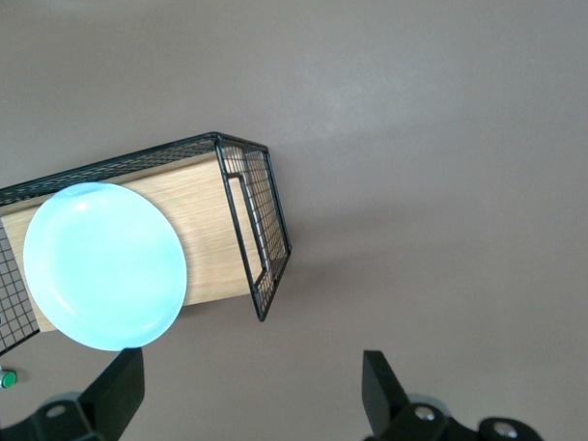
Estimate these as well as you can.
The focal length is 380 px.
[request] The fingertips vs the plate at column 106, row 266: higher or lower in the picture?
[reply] The fingertips are lower in the picture.
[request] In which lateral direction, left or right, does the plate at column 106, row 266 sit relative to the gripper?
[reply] Relative to the end effector, the plate at column 106, row 266 falls on the left.
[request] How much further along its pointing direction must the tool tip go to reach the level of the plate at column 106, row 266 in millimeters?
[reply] The forward distance from the fingertips along the approach axis to the plate at column 106, row 266 is 250 mm.
